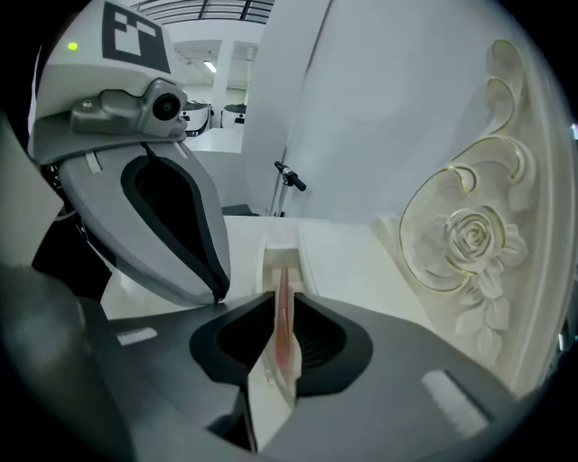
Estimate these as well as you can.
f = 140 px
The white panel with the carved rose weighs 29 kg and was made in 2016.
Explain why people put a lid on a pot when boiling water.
A lid traps heat and steam, so the water boils faster.
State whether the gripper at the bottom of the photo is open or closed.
Mostly closed, with a narrow gap
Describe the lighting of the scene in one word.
Bright
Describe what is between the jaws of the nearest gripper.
A thin, pinkish upright item
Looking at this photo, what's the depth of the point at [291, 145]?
632 mm
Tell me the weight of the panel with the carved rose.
The panel with the carved rose weighs 29 kg.
